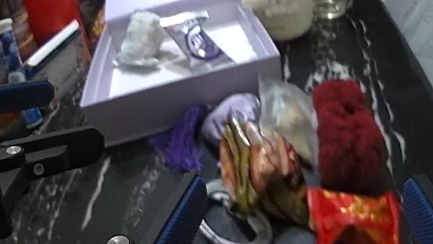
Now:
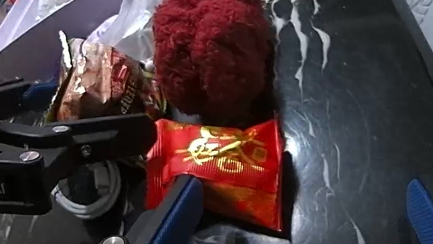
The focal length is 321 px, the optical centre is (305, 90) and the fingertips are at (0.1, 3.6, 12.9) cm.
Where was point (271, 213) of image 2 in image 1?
out of view
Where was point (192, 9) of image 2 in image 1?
[345, 120]
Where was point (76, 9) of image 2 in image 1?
[200, 82]
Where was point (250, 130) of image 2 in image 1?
[380, 198]
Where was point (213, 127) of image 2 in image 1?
[358, 195]
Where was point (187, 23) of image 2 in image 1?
[350, 132]
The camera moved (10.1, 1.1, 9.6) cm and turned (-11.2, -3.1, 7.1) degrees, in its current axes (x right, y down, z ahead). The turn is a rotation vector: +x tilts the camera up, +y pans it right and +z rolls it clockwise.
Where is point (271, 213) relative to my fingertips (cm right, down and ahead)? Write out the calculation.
Same point in image 1: out of view, so can't triangulate
Depth by eye: about 12.5 cm
Right of the camera: about -1.4 cm
Down from the camera: about 5.1 cm
Offset = (right, down, depth) - fingertips = (-1.4, 5.1, 12.5) - (0.1, 3.6, 12.9) = (-1.5, 1.5, -0.4) cm
Between the fingers? maybe
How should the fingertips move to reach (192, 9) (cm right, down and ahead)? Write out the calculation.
Same point in image 1: (345, 120)
Lens distortion: large, but it mostly cancels out here
With the camera's turn undone = (345, 120) rotated by (11.2, 3.1, -7.1) degrees = (362, 51)
Disparity in x = 362 - 192 = 170 px
Pixels from centre = 362 - 305 = 57 px
Depth = (focal length * move right - pixels from centre * move ahead) / disparity = (321 * 10.1 - 57 * 9.6) / 170 = (3242.1 - 547.2) / 170 = 2694.9 / 170 = 15.9 cm
Right of the camera: about -6.0 cm
Down from the camera: about -4.3 cm
Offset = (right, down, depth) - fingertips = (-6.0, -4.3, 15.9) - (0.1, 3.6, 12.9) = (-6.1, -7.9, 3.0) cm
Between the fingers? no
